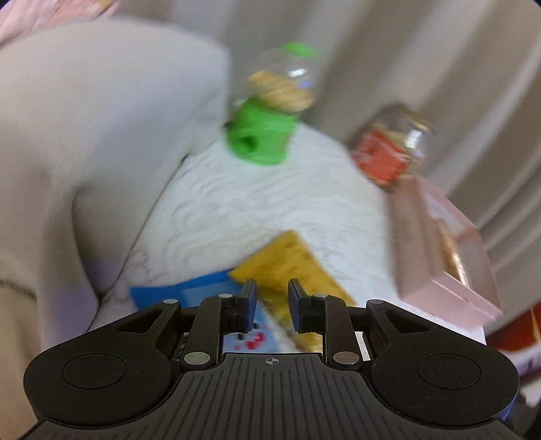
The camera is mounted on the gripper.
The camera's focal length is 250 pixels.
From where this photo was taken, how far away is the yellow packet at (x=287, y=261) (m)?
0.201

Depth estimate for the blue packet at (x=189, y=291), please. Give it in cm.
16.4

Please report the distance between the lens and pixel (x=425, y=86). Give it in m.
0.356

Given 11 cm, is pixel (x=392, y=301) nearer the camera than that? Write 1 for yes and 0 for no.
0

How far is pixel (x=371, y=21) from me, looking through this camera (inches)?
11.8

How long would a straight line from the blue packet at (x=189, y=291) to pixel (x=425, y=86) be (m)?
0.492

